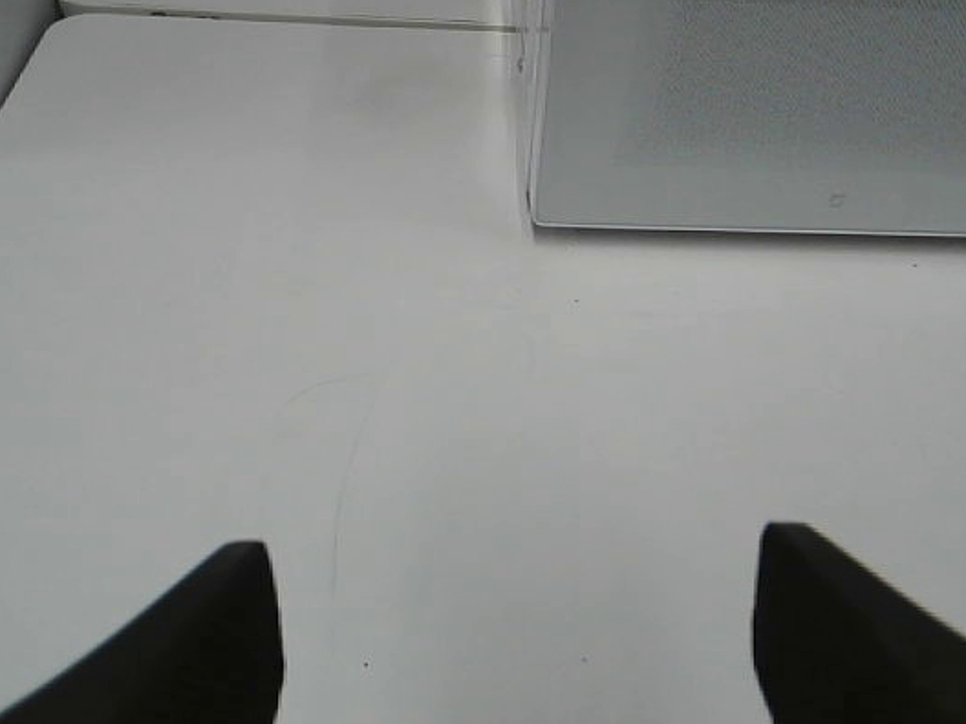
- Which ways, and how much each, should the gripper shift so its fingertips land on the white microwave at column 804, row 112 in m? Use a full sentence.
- The hand-frame displacement from the fingertips to the white microwave is 0.145 m to the right, 0.042 m up and 0.362 m forward.
